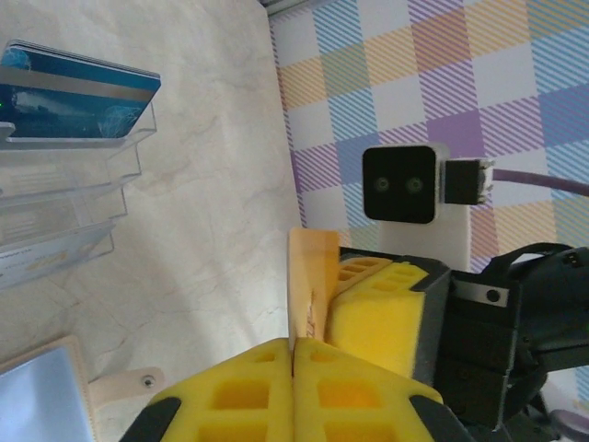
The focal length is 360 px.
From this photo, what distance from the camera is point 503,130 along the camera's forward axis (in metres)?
0.61

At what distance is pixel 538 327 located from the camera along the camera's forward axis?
0.697ft

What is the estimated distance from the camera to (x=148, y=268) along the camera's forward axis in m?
0.34

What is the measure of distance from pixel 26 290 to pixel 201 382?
9.18 inches

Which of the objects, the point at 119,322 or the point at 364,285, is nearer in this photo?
the point at 364,285

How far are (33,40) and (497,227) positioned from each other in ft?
2.23

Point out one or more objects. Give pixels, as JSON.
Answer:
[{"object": "clear tiered rack", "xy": [125, 175]}]

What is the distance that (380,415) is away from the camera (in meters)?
0.06

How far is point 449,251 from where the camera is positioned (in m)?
0.20

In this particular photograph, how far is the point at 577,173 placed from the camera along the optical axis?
579 mm

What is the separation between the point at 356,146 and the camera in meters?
0.71

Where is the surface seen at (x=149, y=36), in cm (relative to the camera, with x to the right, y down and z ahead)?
(-14.8, -19.7, 37.9)

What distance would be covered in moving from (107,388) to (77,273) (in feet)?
0.30

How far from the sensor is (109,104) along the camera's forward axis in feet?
0.65

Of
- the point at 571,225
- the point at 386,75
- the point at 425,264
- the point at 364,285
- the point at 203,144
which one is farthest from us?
the point at 386,75

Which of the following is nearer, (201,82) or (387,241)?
(387,241)

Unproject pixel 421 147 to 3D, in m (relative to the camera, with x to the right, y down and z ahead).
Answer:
(0.067, -0.038, 0.184)

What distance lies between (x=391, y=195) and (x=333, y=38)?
617mm
